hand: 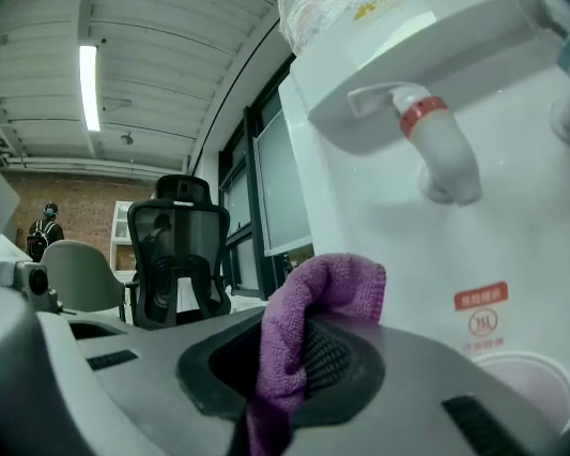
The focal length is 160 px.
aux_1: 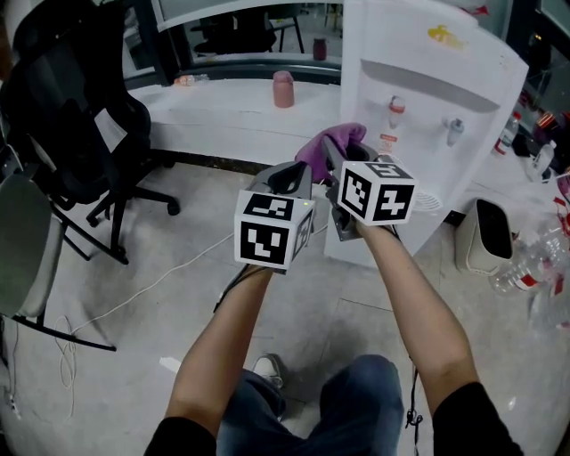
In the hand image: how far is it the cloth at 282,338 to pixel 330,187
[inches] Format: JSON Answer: {"result_in": 3.8}
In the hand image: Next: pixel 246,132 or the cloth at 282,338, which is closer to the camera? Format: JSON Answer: {"result": "cloth at 282,338"}
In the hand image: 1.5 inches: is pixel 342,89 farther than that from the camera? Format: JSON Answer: {"result": true}
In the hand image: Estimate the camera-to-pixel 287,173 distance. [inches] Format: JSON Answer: {"result_in": 46.4}
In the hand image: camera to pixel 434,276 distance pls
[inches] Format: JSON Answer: {"result_in": 3.0}
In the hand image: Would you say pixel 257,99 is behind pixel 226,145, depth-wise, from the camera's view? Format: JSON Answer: {"result": false}
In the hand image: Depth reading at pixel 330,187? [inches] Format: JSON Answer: {"result_in": 4.2}
